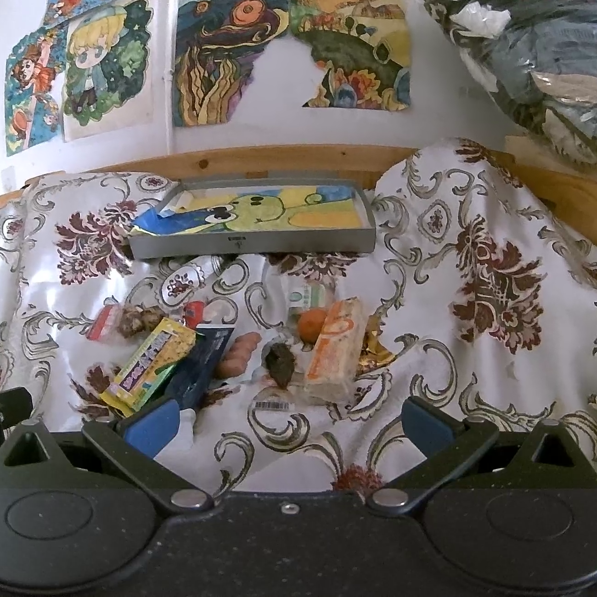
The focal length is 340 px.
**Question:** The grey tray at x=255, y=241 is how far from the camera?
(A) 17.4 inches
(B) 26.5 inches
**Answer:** A

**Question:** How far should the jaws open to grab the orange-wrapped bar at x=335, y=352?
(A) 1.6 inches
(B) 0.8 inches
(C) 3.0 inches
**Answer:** A

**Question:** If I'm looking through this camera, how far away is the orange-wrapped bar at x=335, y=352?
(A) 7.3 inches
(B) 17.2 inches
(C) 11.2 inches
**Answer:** C

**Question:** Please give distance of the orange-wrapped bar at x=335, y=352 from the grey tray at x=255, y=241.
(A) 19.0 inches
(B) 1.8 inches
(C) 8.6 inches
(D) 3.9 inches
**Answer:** C

